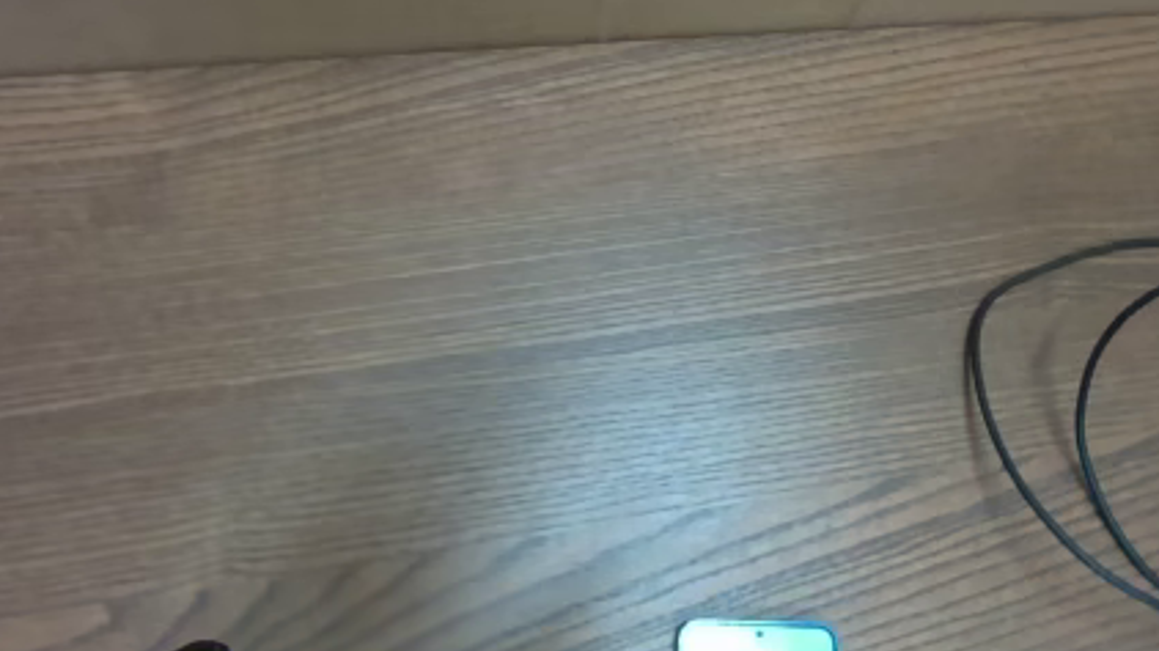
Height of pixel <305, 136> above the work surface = 0.000m.
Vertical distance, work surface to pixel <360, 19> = 0.032m.
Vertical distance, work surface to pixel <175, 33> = 0.029m.
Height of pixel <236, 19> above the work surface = 0.036m.
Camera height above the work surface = 0.429m.
